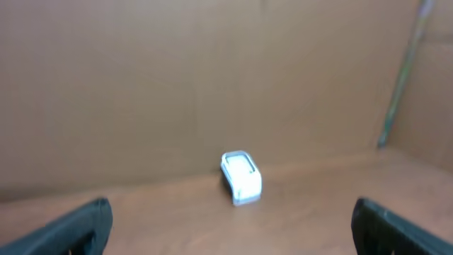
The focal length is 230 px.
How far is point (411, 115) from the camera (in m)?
0.929
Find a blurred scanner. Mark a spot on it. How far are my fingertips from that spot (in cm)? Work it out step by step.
Where the fingertips would meet: at (224, 209), depth ≈ 9.5 cm
Blurred scanner: at (241, 178), depth ≈ 63.5 cm
Ahead = object depth - fingertip depth = 63.5 - 9.5 = 54.0 cm
Right of the fingertips ≈ 4.1 cm
Down from the fingertips ≈ 10.5 cm
Distance = sqrt(ahead^2 + right^2 + down^2) = sqrt(54.0^2 + 4.1^2 + 10.5^2) = 55.2 cm
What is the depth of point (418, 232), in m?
0.064
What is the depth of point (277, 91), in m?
0.755
